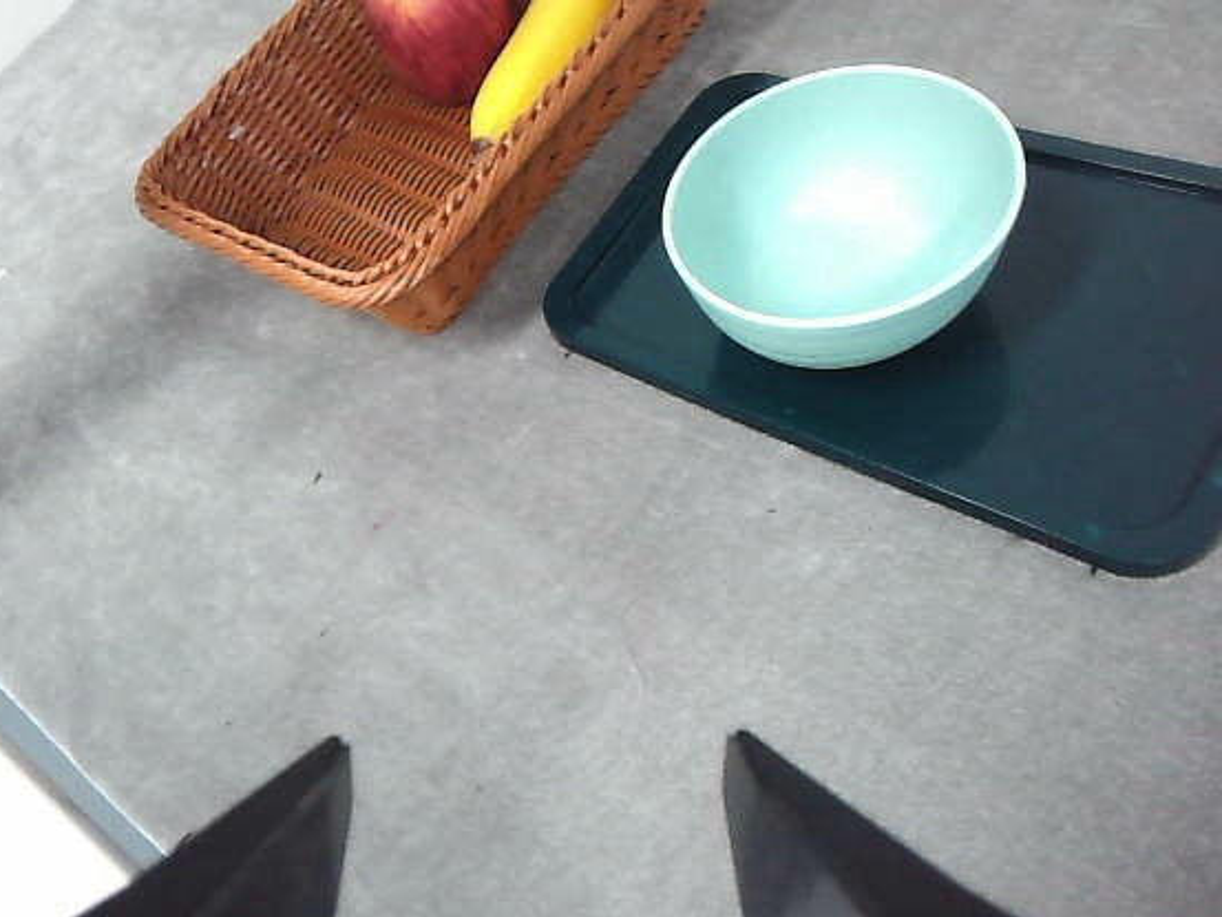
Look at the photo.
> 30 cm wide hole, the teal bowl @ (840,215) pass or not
yes
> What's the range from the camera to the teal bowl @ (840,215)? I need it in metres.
0.401 m
